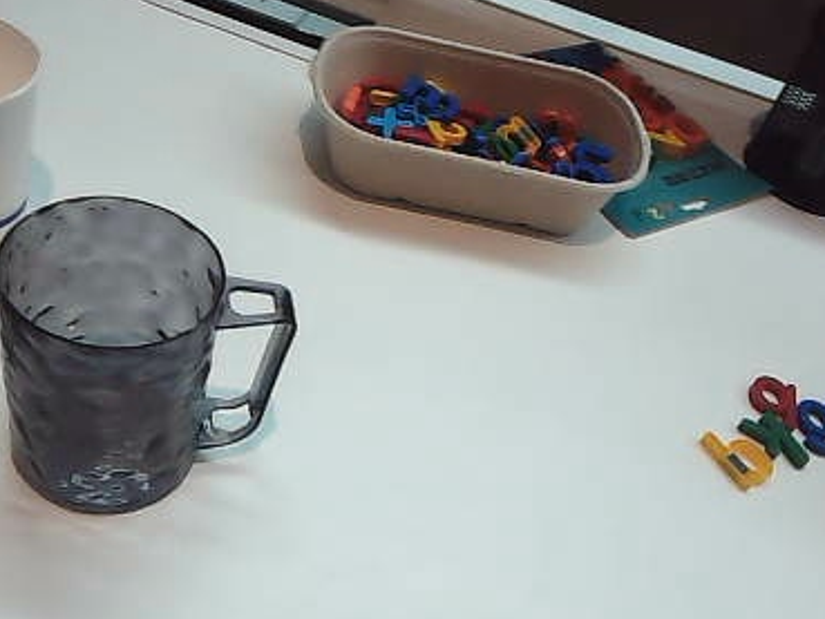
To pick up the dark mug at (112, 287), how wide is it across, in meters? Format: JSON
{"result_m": 0.102}
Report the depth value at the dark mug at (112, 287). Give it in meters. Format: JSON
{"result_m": 0.400}
